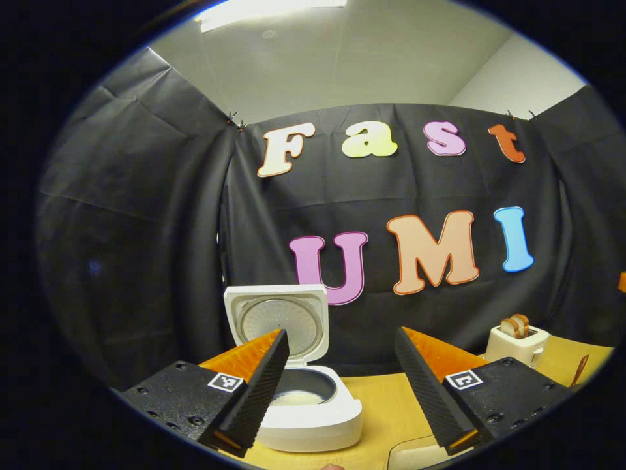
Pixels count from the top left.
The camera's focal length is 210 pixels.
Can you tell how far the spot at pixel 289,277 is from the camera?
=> 789 mm
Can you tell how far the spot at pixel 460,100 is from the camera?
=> 1122 mm
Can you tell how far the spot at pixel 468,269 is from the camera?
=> 549 mm
